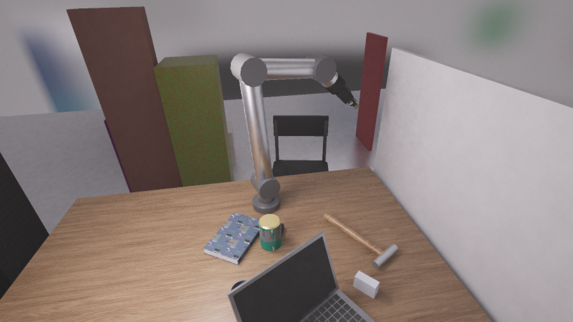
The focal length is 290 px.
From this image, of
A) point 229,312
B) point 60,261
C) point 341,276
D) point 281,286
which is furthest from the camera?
point 60,261

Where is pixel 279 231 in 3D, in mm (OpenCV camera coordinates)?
(-22, 235, 960)

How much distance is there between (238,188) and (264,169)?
0.293 meters

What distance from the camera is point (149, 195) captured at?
1275 millimetres

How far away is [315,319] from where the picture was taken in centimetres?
76.4

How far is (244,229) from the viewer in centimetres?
104.8

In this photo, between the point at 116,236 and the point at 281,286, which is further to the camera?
the point at 116,236

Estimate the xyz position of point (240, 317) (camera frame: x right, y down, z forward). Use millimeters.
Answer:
(-105, 360, 662)

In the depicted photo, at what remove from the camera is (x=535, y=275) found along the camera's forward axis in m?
0.661

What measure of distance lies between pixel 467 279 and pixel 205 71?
188.2cm

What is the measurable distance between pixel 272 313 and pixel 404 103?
0.884 metres

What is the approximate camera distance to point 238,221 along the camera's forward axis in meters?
1.084

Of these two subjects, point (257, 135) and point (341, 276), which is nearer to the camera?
point (341, 276)

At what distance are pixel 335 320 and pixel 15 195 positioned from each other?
1.379 m

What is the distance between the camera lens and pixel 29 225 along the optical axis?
1.274m

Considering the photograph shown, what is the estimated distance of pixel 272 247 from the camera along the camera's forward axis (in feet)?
3.183

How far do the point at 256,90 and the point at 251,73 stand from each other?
0.064 metres

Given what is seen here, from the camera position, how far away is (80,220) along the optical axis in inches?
45.12

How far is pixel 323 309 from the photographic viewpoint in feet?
2.581

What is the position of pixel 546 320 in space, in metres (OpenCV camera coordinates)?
(0.582, 0.357, 0.647)

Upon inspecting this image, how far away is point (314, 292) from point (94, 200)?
1037mm

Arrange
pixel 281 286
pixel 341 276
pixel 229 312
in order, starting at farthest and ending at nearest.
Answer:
pixel 341 276
pixel 229 312
pixel 281 286

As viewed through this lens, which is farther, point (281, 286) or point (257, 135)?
point (257, 135)
